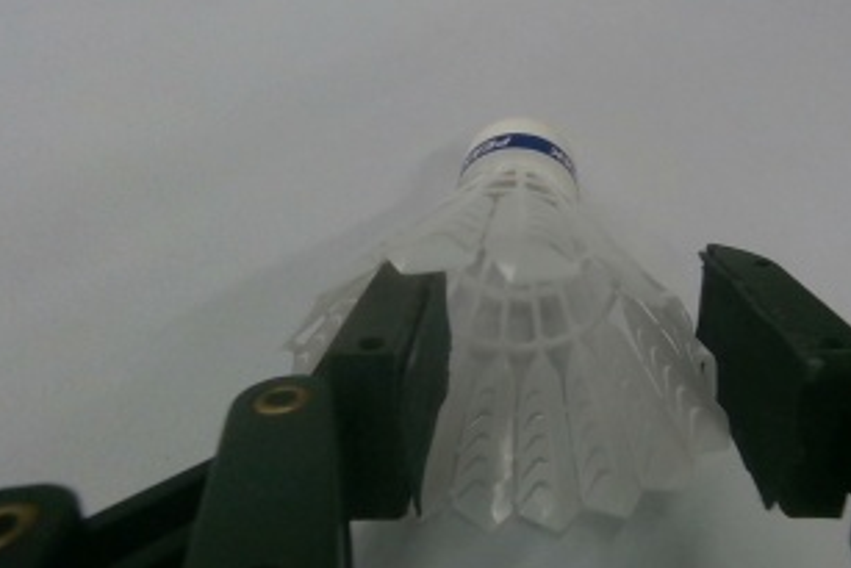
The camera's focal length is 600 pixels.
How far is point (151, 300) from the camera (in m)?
0.114
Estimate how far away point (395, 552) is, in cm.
10.2
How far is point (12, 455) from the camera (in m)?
0.096
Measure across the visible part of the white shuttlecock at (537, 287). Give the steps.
Real size ≈ 7.3 cm
Edges: (505, 120), (581, 509)
Size in the image = sqrt((581 - 505)^2 + (509 - 120)^2) = 396 px
